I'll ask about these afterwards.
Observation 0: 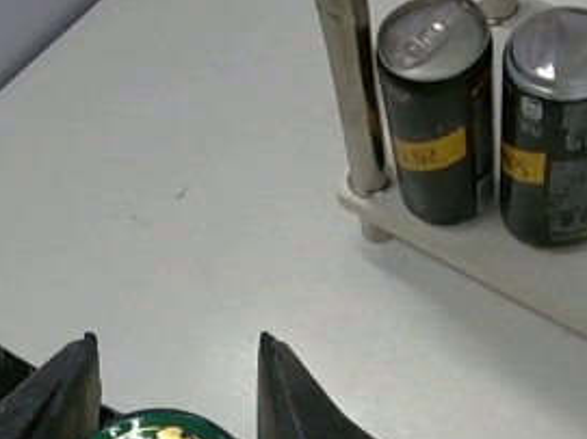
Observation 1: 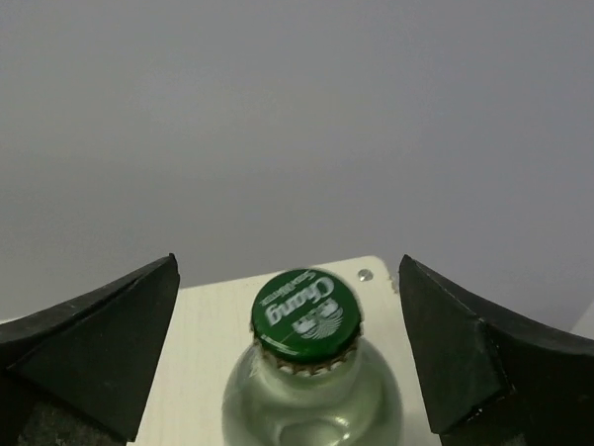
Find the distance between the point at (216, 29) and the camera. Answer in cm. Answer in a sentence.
That's 27.5 cm.
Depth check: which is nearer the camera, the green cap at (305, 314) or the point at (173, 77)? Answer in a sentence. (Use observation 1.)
Pretty sure it's the green cap at (305, 314).
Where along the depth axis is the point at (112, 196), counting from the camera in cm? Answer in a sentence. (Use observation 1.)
Its depth is about 37.0 cm.
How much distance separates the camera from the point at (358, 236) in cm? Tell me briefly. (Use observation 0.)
Around 61.5 cm.
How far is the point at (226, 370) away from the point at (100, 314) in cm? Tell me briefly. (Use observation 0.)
Around 52.0 cm, point to point.
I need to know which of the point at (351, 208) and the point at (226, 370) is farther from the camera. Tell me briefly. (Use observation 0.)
the point at (351, 208)
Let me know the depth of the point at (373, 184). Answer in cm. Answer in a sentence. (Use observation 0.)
Its depth is about 54.7 cm.
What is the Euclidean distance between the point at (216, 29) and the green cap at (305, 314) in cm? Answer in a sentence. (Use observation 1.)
That's roughly 24.9 cm.
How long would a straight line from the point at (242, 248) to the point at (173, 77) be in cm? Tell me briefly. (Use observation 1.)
Approximately 19.6 cm.
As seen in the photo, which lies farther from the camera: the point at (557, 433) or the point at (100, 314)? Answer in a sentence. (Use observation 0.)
It's the point at (100, 314).
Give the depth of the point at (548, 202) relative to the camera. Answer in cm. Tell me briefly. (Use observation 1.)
41.1 cm.
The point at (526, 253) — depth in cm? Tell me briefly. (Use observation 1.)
About 46.9 cm.
